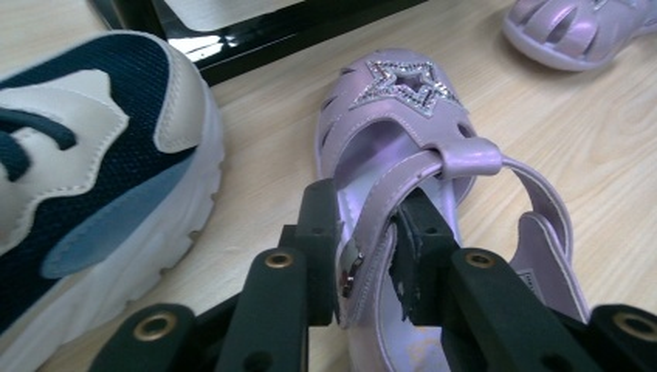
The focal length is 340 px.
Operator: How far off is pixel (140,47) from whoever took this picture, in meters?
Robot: 0.135 meters.
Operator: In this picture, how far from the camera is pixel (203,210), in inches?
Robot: Looks like 5.8 inches.
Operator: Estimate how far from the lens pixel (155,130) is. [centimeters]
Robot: Looks like 12.2 centimeters.
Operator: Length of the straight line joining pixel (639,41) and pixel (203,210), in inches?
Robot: About 13.2 inches apart.
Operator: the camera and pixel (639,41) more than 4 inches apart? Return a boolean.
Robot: True
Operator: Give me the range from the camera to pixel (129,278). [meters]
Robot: I'd estimate 0.122 meters.
